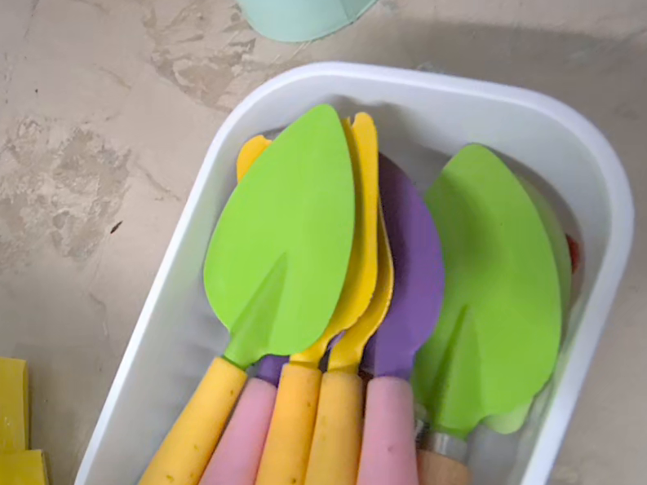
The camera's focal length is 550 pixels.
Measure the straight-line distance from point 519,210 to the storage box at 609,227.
They're about 4.1 centimeters apart.
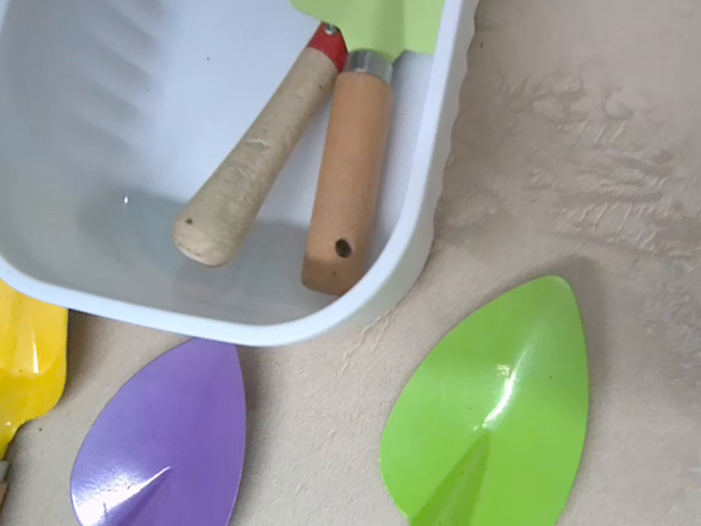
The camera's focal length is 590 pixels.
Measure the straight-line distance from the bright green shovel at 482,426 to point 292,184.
They're about 12.7 centimeters apart.
